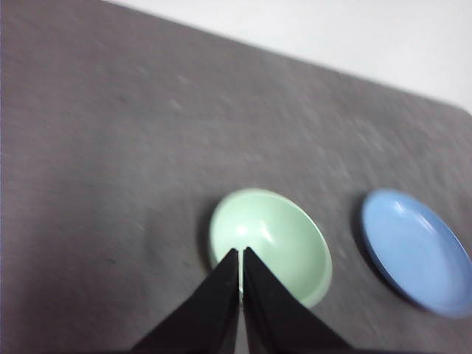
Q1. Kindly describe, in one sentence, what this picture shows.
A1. The picture shows a pale green bowl and a blue bowl-like dish on a dark grey surface, with part of a black gripper visible at the bottom edge.

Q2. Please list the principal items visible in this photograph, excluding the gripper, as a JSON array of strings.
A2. ["pale green bowl", "blue bowl or dish", "dark grey tabletop"]

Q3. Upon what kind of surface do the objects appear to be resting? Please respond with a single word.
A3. Table

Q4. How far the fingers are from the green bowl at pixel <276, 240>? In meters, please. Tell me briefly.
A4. Measured from the fingertips, the green bowl at pixel <276, 240> is 0.288 metres away.

